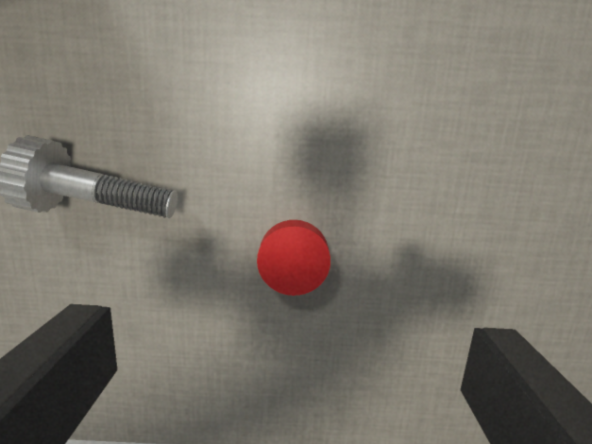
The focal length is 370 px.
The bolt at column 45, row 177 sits 7.3 in from the camera.
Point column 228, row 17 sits 7.5 in from the camera.
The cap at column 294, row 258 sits 8.2 in from the camera.
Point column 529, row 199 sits 8.4 in from the camera.
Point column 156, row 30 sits 7.5 in from the camera.
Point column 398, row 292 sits 9.1 in from the camera.
